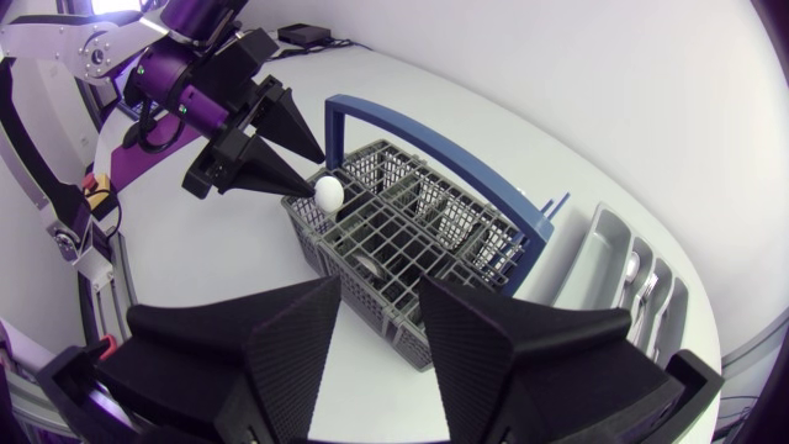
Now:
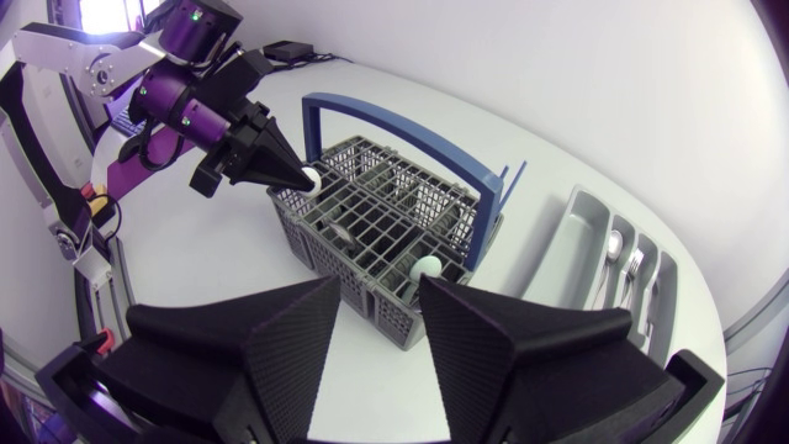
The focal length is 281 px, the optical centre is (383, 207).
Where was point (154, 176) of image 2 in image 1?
[159, 166]
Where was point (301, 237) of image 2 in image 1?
[320, 256]
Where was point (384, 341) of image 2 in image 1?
[400, 361]
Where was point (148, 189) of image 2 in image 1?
[153, 179]
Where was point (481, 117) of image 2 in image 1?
[505, 119]
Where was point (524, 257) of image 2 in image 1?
[545, 276]
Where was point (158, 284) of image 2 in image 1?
[162, 286]
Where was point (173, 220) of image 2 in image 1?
[178, 216]
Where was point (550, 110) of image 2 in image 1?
[576, 117]
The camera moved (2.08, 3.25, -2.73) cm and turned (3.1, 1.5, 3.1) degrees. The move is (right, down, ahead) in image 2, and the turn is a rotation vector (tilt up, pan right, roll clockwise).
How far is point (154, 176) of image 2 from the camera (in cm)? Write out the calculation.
Match in image 1: (159, 166)
Lens distortion: too large to triangulate
Depth by eye ≈ 48.9 cm
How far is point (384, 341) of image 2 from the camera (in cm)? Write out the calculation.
Match in image 1: (400, 361)
Lens distortion: too large to triangulate
Depth by eye ≈ 30.0 cm
